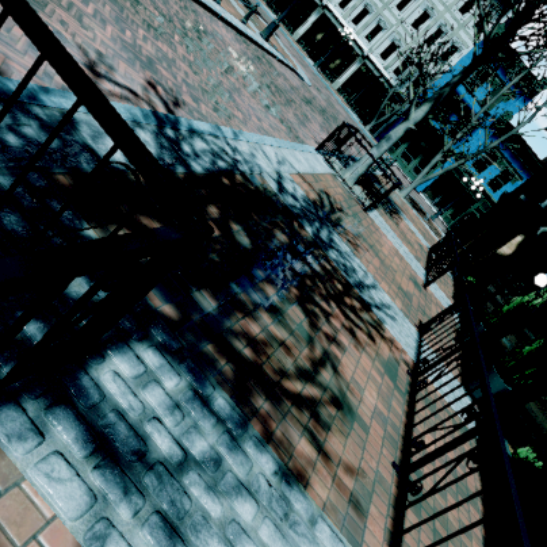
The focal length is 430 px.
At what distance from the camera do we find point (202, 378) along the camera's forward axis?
9.57 feet

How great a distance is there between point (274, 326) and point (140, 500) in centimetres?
208

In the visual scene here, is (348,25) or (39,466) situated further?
(348,25)

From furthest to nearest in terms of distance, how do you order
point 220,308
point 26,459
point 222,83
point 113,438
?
1. point 222,83
2. point 220,308
3. point 113,438
4. point 26,459

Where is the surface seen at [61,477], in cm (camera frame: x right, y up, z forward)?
(-87, -85, 196)

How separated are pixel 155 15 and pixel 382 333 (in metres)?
7.08

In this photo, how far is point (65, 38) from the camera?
4963 mm

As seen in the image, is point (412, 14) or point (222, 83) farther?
point (412, 14)

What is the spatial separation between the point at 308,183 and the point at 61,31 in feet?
14.9

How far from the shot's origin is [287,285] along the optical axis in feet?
15.8

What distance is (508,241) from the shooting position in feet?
48.0

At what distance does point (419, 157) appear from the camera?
3213 cm

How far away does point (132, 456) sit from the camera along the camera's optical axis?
224 centimetres

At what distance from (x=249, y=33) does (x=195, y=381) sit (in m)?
15.9

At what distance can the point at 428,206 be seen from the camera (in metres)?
33.2

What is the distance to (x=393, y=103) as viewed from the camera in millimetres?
29651

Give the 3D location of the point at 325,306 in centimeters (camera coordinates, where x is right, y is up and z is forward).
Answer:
(65, -40, 518)

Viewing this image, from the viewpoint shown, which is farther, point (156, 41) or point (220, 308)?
point (156, 41)

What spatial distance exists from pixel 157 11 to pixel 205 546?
918 cm

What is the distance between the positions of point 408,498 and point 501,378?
4.24 meters

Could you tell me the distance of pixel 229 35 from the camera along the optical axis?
12978mm

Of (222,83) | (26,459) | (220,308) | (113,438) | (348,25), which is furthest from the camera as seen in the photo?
(348,25)

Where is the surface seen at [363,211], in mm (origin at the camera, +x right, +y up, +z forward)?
(2321, 1561, 10727)
